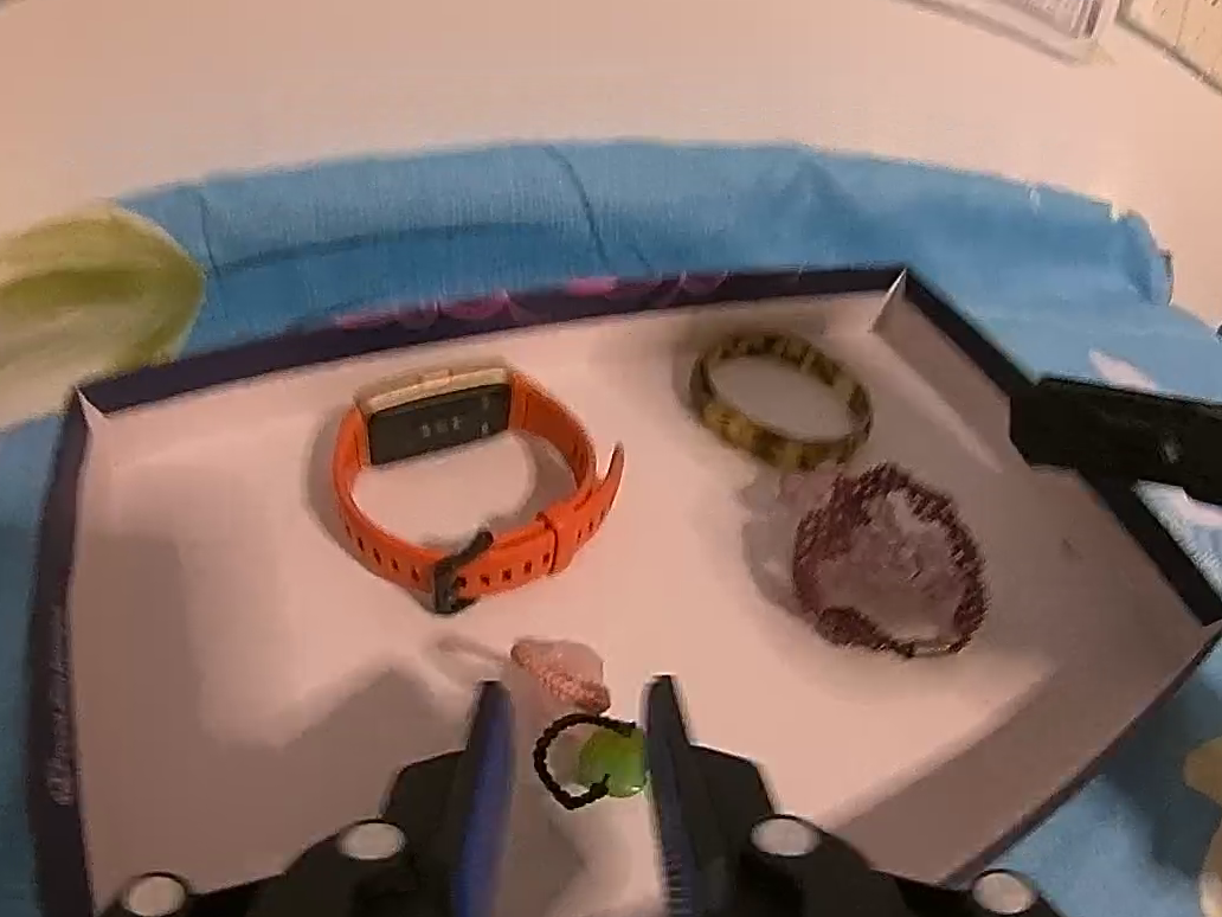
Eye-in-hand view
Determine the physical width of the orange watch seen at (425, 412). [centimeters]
Maybe 6.7 cm.
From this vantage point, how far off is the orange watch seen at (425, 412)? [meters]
Maybe 0.186 m.
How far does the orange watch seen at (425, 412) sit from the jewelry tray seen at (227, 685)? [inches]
I get 3.3 in.
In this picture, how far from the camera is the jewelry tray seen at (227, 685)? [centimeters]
The depth is 14.5 cm.
